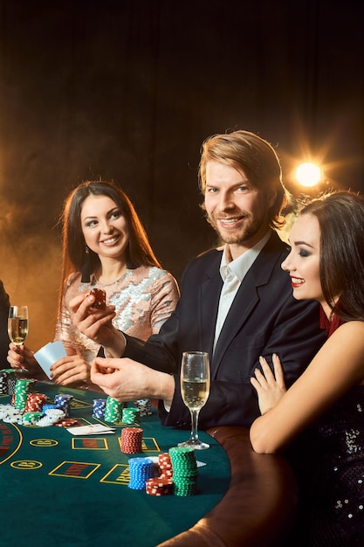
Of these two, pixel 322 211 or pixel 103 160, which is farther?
pixel 103 160

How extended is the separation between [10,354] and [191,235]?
3.73 meters

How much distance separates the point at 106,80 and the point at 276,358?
4982mm

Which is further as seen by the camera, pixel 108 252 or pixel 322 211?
pixel 108 252

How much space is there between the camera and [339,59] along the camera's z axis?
6.12 m

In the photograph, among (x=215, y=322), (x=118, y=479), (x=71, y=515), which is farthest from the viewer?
(x=215, y=322)

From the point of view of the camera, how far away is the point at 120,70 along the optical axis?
640 centimetres

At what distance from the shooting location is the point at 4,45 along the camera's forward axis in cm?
611

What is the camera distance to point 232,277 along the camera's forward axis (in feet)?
8.38

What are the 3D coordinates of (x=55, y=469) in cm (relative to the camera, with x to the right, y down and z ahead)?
(-30, 46, 151)

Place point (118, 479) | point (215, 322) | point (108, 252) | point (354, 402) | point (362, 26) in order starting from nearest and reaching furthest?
1. point (118, 479)
2. point (354, 402)
3. point (215, 322)
4. point (108, 252)
5. point (362, 26)

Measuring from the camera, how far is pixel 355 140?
6070mm

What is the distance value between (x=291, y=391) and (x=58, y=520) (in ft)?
2.57

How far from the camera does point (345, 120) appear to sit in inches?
240

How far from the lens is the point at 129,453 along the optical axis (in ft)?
5.42

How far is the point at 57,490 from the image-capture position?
136cm

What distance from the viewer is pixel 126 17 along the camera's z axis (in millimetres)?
6375

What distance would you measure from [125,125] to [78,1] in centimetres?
128

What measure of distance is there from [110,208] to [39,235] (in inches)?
110

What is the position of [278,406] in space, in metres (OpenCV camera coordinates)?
(0.27, 0.37, 1.77)

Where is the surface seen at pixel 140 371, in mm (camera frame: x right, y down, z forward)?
(-133, 311, 2016)

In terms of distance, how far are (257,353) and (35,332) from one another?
4474 millimetres

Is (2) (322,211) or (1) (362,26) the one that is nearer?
(2) (322,211)
